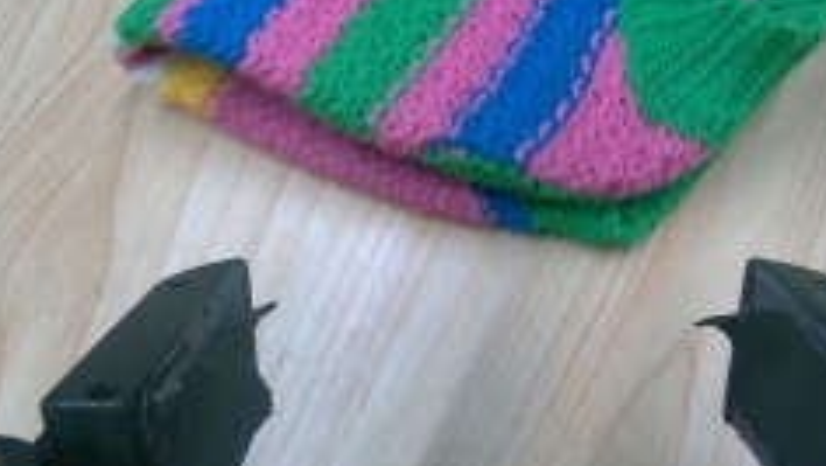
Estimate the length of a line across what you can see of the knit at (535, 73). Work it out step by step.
Real size ~ 13.2 cm
Edges: (141, 73), (785, 73)
Apparent size = 785 - 141 = 644 px
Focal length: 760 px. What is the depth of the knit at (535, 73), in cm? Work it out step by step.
Depth = focal length * real size / apparent size = 760 * 13.2 / 644 = 15.6 cm
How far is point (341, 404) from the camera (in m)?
0.139
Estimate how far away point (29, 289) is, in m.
0.159
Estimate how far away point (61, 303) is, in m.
0.157
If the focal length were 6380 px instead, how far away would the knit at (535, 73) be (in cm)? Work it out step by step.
Depth = focal length * real size / apparent size = 6380 * 13.2 / 644 = 130.8 cm
